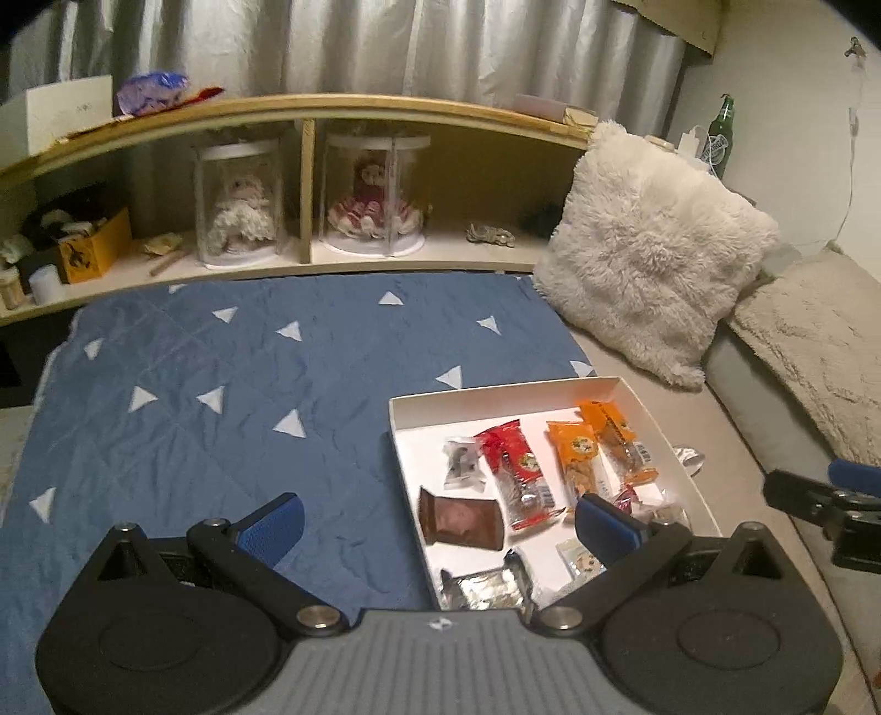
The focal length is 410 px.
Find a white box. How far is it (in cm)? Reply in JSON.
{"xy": [496, 392], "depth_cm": 48.1}
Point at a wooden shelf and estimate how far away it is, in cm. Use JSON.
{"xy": [331, 259], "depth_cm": 66.4}
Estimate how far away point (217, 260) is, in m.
0.613
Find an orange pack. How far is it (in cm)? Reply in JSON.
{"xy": [576, 454], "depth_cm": 44.7}
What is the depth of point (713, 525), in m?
0.375
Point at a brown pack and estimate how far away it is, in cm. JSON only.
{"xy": [460, 517], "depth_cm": 39.1}
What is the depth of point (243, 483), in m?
0.387
